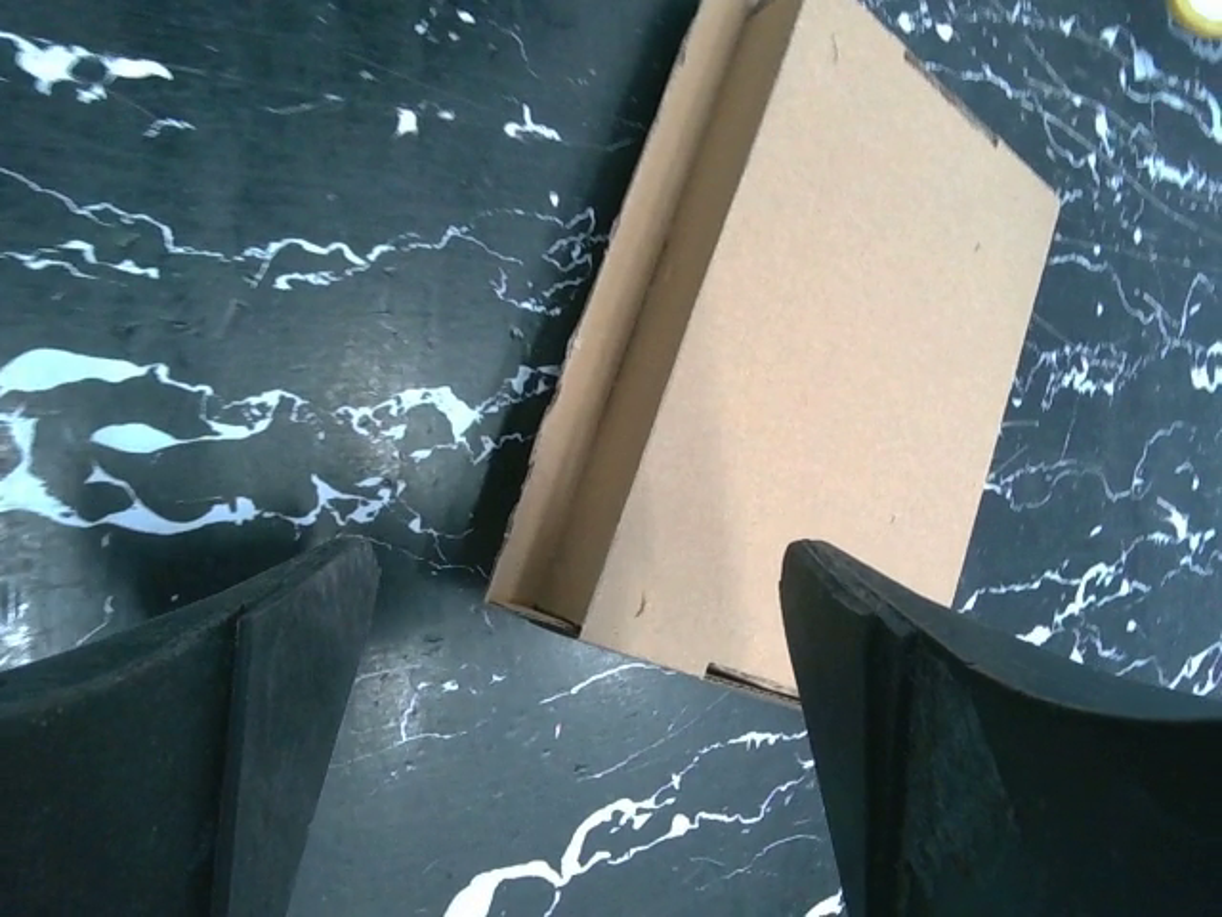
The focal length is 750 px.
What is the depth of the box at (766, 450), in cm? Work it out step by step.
Physical size ≈ 19.8 cm
Endpoints: (694, 673), (898, 43)
Size in the image = sqrt((898 - 694)^2 + (673 - 43)^2) = 662 px
Distance from the camera = focal length * physical size / size in the image = 750 * 19.8 / 662 = 22.4 cm
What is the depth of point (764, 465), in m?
0.207
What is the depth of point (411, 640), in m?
0.195
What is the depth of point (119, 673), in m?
0.077
